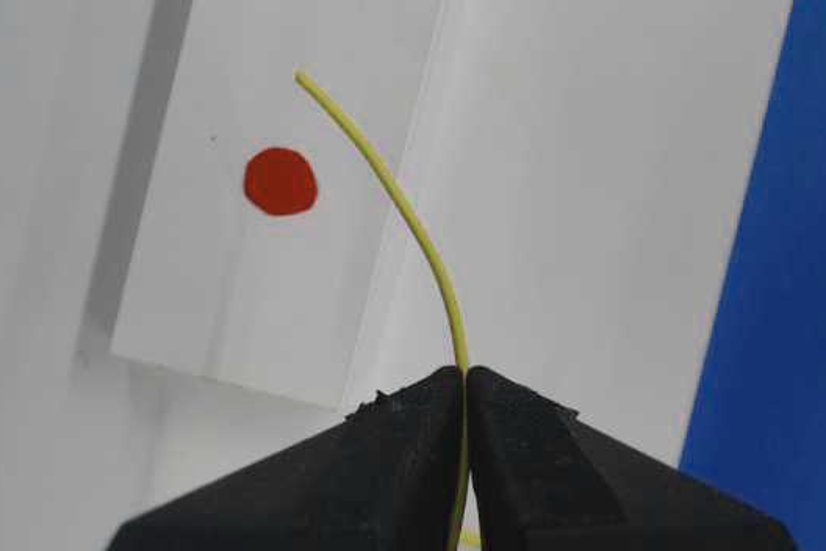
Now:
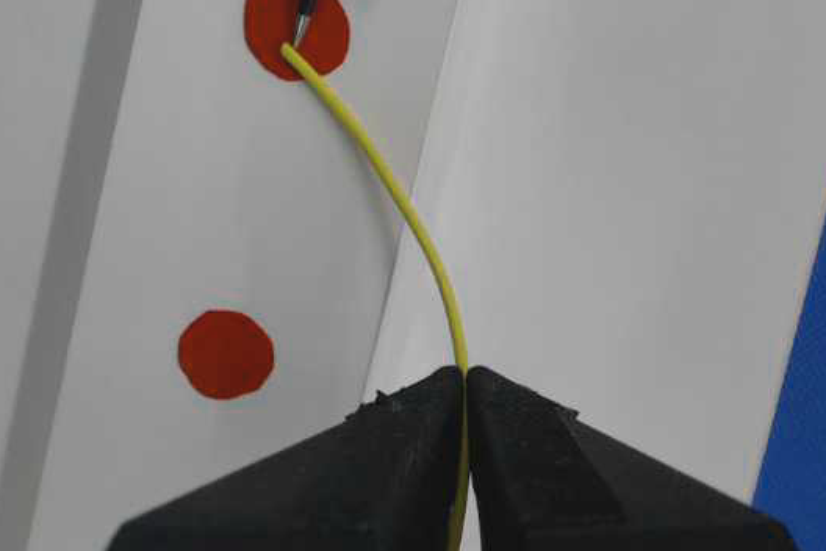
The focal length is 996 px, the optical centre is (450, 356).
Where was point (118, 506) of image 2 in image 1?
[251, 44]
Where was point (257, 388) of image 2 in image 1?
out of view
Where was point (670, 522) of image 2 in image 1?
on the gripper
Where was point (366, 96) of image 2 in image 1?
out of view
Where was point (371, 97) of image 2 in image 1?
out of view
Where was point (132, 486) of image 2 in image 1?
[263, 27]
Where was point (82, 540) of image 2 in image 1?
[221, 73]
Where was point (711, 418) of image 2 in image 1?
[719, 45]
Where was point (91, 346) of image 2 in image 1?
out of view
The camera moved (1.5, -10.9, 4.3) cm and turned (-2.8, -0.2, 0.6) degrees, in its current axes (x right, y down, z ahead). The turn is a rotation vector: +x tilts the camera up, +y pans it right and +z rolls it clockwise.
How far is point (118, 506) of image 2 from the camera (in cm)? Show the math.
In image 1: (251, 44)
Lens distortion: small
Corrected for the turn = (251, 44) rotated by (2.8, 0.2, -0.6) degrees = (248, -8)
Disparity in y = -8 - 506 = -514 px
Pixels from centre = -8 - 356 = -364 px
Depth = (focal length * move down - pixels from centre * move ahead) / disparity = (996 * (-10.9) - (-364) * 4.3) / (-514) = (-10856.4 - (-1565.2)) / (-514) = -9291.2 / (-514) = 18.1 cm
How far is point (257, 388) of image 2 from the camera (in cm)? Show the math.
In image 1: out of view, so can't triangulate
Estimated depth ~ 17.7 cm
